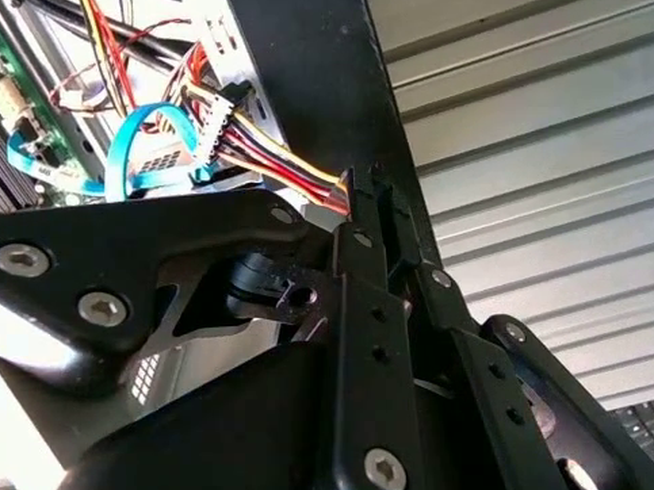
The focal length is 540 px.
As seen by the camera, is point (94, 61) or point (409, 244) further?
point (94, 61)

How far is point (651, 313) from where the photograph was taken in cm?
43.5

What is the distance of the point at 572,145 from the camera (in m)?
0.356

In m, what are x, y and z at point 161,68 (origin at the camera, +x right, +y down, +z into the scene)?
(-0.077, -0.083, 0.250)

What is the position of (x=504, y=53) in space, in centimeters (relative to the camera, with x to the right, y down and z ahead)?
(10.7, -11.6, 32.2)

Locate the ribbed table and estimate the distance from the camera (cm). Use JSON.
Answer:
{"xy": [574, 126], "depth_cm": 34.8}

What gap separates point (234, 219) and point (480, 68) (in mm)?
268

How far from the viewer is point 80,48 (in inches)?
12.08

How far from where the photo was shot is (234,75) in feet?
0.518

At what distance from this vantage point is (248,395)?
74 mm

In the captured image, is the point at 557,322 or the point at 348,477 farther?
the point at 557,322

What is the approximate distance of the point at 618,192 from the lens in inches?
14.79

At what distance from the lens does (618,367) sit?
1.531ft

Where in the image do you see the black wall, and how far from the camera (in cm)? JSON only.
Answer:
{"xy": [291, 18], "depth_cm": 14.5}

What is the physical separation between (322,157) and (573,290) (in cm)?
32.7

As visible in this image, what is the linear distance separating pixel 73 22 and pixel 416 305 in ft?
0.748

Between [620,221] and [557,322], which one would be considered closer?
[620,221]

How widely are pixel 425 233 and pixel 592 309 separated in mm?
314

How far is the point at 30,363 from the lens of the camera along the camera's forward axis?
0.225 feet
